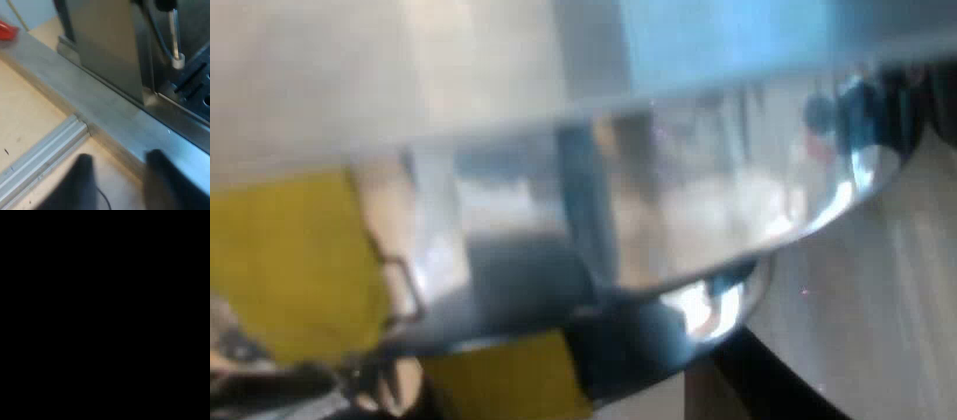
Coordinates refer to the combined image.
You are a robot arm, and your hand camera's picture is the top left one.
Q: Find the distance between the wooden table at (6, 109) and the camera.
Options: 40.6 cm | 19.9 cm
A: 40.6 cm
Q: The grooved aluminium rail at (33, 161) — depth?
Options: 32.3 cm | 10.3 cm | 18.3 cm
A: 32.3 cm
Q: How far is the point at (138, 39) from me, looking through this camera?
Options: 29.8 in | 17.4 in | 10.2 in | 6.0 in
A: 10.2 in
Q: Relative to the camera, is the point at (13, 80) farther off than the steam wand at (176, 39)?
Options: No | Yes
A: Yes
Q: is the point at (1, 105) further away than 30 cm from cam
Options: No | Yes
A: Yes
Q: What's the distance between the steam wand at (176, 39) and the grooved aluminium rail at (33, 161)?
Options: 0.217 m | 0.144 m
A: 0.217 m
